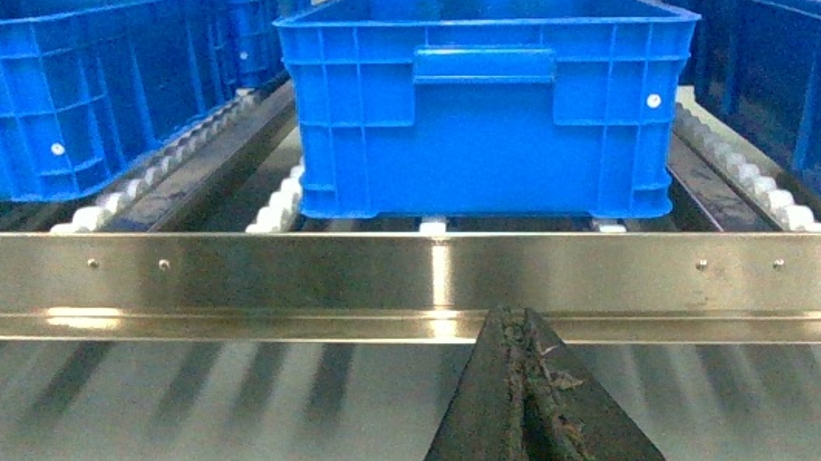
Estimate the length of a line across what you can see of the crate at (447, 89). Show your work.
Actual size ≈ 29.1 cm
Opposite edges: (296, 89), (676, 89)
Size in pixels = 676 − 296 = 380 px
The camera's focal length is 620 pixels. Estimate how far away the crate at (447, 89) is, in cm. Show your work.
Depth = focal length × actual size ÷ size in pixels = 620 × 29.1 ÷ 380 = 47.5 cm
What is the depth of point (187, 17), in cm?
76.4
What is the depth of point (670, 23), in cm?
43.6
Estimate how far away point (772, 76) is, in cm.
64.3
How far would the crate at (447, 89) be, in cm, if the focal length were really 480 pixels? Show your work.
Depth = focal length × actual size ÷ size in pixels = 480 × 29.1 ÷ 380 = 36.8 cm
